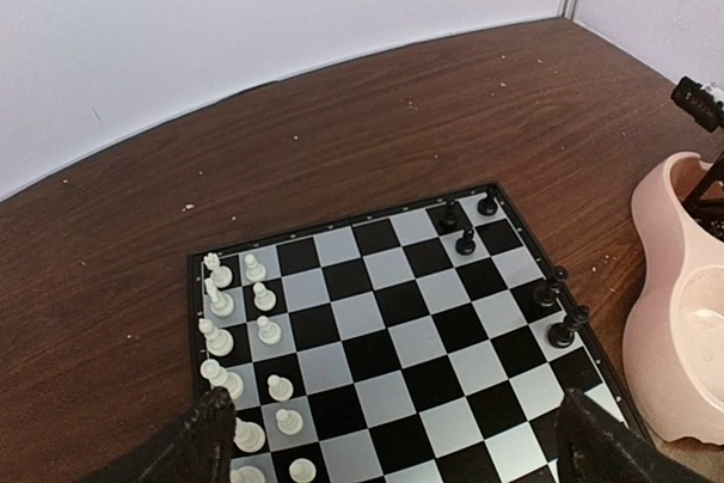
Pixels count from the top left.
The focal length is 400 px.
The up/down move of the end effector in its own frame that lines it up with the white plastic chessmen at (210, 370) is 84 mm down.
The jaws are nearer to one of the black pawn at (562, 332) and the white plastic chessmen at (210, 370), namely the white plastic chessmen.
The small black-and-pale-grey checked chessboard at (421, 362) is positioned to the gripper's right.
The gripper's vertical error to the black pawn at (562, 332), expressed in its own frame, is 97 mm down.
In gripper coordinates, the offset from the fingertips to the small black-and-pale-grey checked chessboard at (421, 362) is 16 mm to the right, 110 mm down and 124 mm forward.
